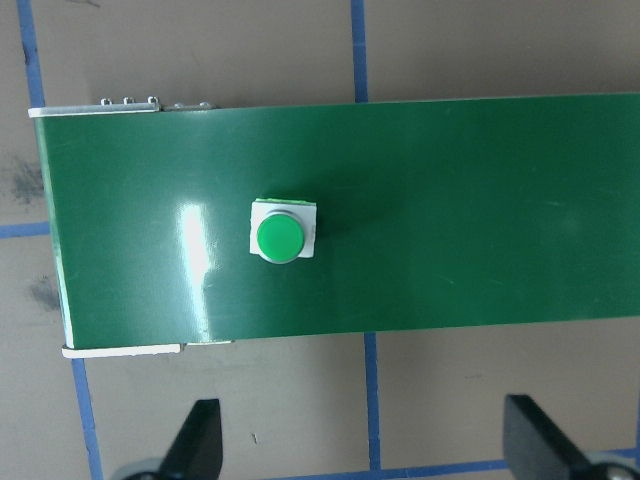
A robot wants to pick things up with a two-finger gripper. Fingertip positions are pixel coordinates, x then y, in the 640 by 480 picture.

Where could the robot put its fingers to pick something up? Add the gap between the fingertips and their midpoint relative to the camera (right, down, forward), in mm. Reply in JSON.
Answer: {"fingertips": [[235, 226], [332, 229]], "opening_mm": 58, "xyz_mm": [-25, -6, 279]}

